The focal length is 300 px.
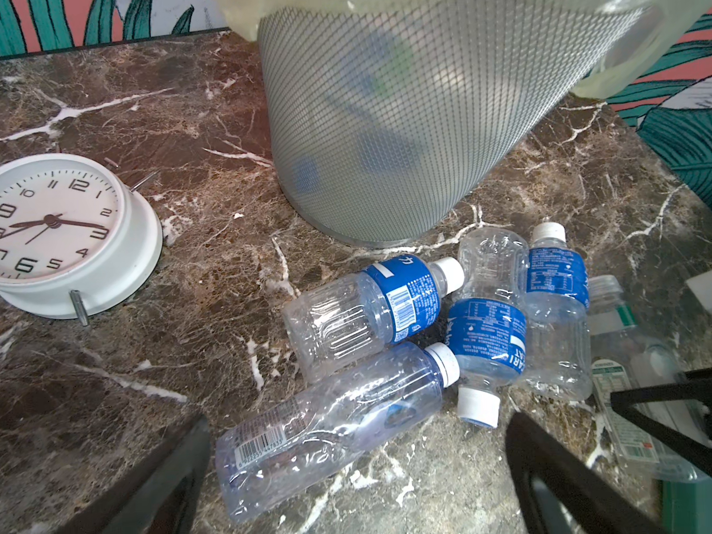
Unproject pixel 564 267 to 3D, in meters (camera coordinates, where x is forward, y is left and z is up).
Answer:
(0.280, -0.194, 0.000)

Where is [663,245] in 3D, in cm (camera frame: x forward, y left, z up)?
(41.2, -42.3, 2.8)

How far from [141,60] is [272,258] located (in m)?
0.280

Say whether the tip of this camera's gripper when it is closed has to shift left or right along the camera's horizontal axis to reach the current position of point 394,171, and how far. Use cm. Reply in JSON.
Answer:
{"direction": "right", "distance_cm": 2.7}

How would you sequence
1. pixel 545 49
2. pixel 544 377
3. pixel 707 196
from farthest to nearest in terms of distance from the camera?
1. pixel 707 196
2. pixel 544 377
3. pixel 545 49

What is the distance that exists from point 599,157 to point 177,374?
605mm

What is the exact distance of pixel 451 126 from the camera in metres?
0.171

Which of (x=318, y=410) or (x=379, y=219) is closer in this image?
(x=318, y=410)

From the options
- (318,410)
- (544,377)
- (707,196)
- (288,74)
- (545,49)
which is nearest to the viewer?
(545,49)

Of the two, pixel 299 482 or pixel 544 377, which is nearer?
pixel 299 482

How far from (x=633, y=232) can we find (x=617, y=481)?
11.65 inches

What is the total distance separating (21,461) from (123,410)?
59mm

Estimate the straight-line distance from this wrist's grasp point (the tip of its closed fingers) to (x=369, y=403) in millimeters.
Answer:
121

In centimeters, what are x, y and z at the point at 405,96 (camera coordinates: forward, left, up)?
(15.6, -2.6, 8.4)

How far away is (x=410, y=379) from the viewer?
221mm

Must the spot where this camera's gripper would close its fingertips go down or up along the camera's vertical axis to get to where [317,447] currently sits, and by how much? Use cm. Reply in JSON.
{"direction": "down", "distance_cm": 6.0}

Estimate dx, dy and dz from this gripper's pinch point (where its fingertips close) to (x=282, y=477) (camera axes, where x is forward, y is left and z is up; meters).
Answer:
(0.092, 0.044, -0.072)

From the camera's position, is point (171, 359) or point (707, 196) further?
point (707, 196)

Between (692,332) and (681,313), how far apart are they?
23 mm

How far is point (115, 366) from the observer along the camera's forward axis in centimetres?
23.2

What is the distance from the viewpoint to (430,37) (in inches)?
4.96

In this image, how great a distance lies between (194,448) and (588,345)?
0.302m

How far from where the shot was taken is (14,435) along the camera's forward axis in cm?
20.6

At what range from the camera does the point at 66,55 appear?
32.3cm

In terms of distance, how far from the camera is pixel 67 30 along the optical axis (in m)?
0.340

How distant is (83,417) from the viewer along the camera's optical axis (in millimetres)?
217

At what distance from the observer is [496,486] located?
0.258 m
